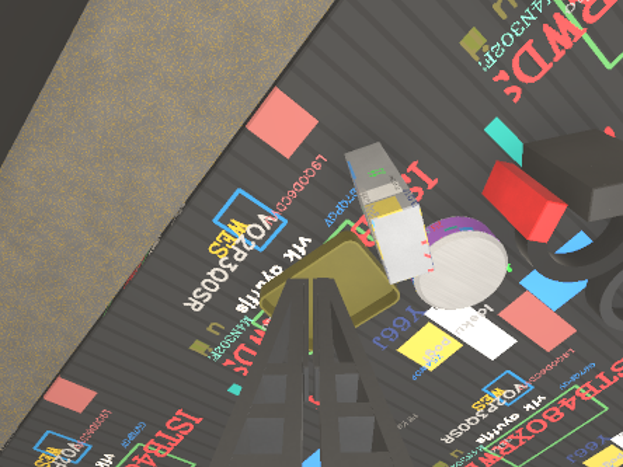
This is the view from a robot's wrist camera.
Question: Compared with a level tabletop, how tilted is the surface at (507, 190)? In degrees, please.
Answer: 90 degrees

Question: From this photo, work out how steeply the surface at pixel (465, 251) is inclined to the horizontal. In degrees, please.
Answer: 0 degrees

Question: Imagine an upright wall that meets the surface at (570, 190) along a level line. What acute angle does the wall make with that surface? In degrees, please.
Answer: 0 degrees

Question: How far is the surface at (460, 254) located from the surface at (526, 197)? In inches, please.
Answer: 3.0 inches

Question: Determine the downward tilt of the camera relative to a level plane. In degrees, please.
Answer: 60 degrees

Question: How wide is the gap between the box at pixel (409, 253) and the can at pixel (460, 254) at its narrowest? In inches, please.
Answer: 1.8 inches

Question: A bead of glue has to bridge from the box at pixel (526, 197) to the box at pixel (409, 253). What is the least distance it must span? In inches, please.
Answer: 3.1 inches

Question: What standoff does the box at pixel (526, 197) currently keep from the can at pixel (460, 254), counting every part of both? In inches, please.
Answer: 0.9 inches

